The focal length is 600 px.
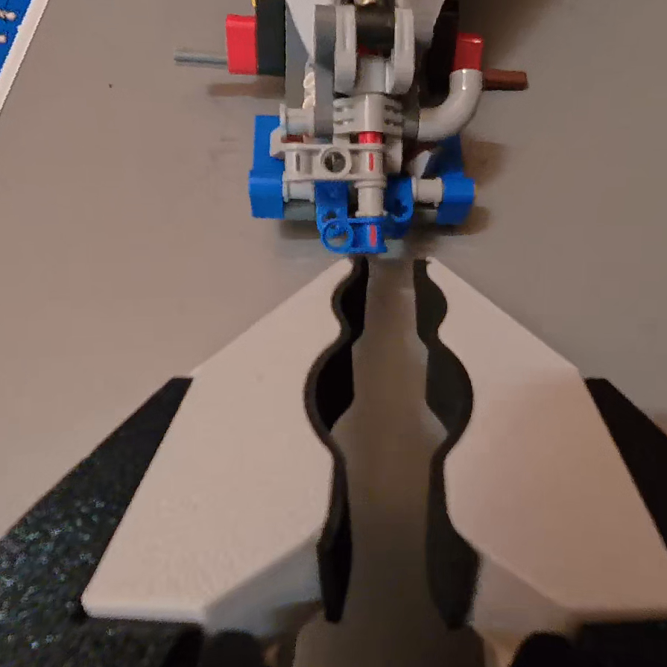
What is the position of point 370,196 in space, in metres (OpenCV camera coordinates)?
(0.010, -0.031, 0.133)

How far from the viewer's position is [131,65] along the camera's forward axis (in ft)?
0.643

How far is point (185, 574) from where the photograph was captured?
0.228 feet

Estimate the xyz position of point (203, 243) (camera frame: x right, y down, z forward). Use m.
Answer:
(-0.035, -0.025, 0.175)

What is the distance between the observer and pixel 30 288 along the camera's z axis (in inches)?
6.89

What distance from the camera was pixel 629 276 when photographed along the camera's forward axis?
0.521ft

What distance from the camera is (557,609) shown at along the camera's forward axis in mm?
62

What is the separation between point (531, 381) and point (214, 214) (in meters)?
0.114

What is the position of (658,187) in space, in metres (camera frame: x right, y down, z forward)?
(0.096, -0.043, 0.166)

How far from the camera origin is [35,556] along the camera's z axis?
0.073m

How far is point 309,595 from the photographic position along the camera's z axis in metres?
0.072

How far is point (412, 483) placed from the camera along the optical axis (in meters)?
0.148

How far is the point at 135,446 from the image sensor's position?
0.087 meters
